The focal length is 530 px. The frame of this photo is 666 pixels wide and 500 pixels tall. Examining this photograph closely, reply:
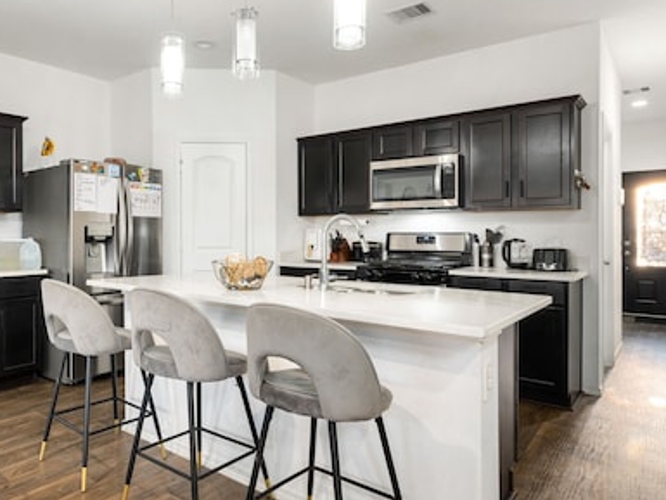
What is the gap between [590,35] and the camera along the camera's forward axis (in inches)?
169

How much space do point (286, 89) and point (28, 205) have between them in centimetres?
268

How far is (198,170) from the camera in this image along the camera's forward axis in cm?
490

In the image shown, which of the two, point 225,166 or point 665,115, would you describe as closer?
point 225,166

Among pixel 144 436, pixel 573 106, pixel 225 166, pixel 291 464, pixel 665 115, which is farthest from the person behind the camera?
pixel 665 115

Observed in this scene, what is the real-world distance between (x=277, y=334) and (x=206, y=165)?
3508 millimetres

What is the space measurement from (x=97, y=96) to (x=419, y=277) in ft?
12.0

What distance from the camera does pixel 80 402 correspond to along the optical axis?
3594 millimetres

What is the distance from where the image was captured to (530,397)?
13.5 ft

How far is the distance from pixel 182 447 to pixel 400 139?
3.24m

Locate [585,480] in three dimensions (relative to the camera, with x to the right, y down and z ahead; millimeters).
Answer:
(1226, 1141, 2902)

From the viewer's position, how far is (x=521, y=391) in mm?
4149

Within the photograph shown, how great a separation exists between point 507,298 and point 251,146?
3202 mm

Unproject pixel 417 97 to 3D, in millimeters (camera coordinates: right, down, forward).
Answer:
(760, -1430, 5096)

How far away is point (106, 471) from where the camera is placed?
2.60 metres

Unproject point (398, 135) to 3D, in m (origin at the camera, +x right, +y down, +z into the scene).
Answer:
(0.56, -1.04, 4.90)

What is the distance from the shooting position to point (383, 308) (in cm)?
203

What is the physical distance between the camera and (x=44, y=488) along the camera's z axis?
2392 millimetres

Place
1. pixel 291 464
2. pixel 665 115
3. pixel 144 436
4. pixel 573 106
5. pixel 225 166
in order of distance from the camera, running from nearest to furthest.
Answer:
pixel 291 464 → pixel 144 436 → pixel 573 106 → pixel 225 166 → pixel 665 115

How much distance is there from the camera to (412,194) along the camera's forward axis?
15.8 ft

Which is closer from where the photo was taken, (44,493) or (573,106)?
(44,493)

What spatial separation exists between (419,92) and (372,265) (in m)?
1.74
